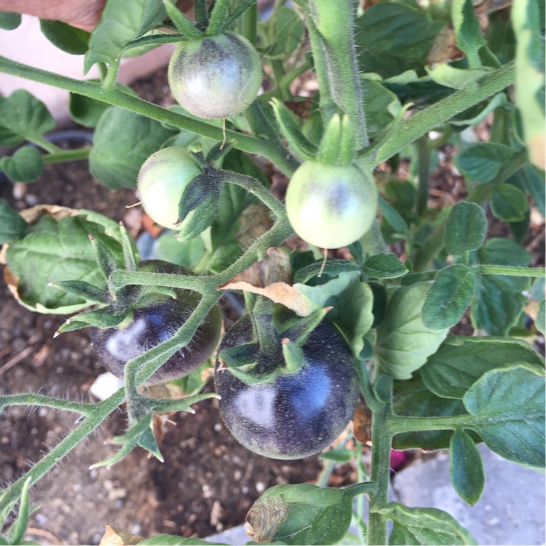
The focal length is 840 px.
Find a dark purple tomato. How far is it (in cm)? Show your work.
Location: (291, 396)
Endpoints: (224, 420), (356, 375)
Size in pixels = sqrt((356 - 224)^2 + (420 - 375)^2) = 139 px
True size ≈ 4.1 cm
Depth = focal length * true size / size in pixels = 840 * 4.1 / 139 = 24.8 cm
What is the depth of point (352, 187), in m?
0.193
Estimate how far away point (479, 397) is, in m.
0.255
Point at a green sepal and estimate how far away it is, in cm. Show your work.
Location: (199, 204)
Endpoints: (184, 241), (213, 169)
Size in pixels = sqrt((213 - 184)^2 + (241 - 169)^2) = 78 px
True size ≈ 2.2 cm
Depth = focal length * true size / size in pixels = 840 * 2.2 / 78 = 23.7 cm
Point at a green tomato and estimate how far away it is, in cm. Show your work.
Location: (215, 75)
Endpoints: (168, 84), (261, 67)
Size in pixels = sqrt((261 - 168)^2 + (84 - 67)^2) = 95 px
True size ≈ 2.5 cm
Depth = focal length * true size / size in pixels = 840 * 2.5 / 95 = 22.1 cm
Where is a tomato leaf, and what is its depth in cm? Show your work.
Location: (59, 259)
Endpoints: (17, 295), (110, 220)
Size in pixels = sqrt((110 - 17)^2 + (295 - 220)^2) = 119 px
True size ≈ 4.7 cm
Depth = focal length * true size / size in pixels = 840 * 4.7 / 119 = 33.2 cm
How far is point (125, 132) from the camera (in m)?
0.336
